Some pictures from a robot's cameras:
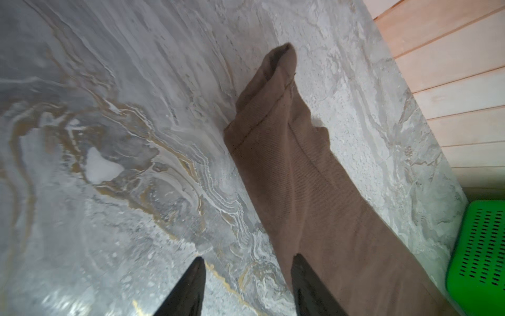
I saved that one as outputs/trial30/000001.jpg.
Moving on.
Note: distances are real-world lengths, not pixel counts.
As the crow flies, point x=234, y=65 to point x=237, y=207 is 11 centimetres.
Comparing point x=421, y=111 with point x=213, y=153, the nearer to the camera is point x=213, y=153.
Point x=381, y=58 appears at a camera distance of 23 centimetres.
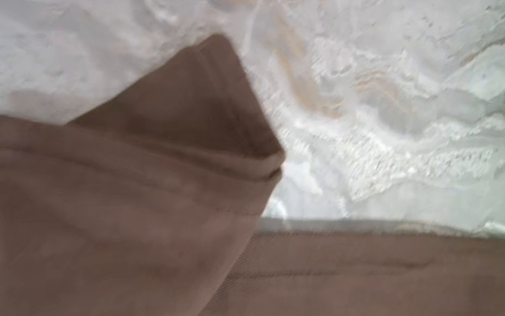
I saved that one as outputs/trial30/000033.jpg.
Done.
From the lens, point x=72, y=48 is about 16 centimetres away.
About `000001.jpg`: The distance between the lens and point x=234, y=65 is 15 centimetres.
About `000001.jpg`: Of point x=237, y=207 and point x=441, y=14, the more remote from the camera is point x=441, y=14.
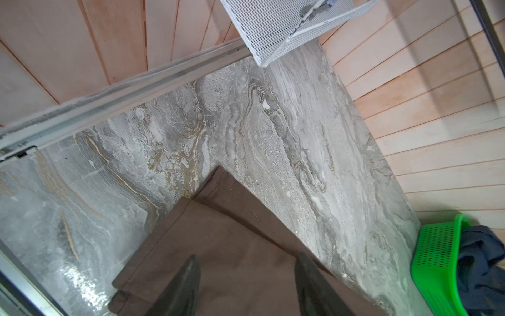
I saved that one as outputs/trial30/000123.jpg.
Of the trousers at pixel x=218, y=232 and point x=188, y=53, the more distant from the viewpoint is point x=188, y=53.
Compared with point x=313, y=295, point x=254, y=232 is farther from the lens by 24 centimetres.
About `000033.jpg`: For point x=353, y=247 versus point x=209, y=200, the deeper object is point x=353, y=247.
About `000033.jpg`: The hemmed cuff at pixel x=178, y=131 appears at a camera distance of 17 centimetres.
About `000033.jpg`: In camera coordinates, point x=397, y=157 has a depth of 19 centimetres.
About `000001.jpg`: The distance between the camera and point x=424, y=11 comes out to 21 centimetres.
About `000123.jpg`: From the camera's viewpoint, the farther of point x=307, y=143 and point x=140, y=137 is point x=307, y=143.
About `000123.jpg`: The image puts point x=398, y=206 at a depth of 54 centimetres.
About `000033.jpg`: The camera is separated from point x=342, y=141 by 19 centimetres.
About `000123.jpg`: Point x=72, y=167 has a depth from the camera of 22 centimetres.
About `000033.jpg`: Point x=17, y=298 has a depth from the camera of 14 centimetres.
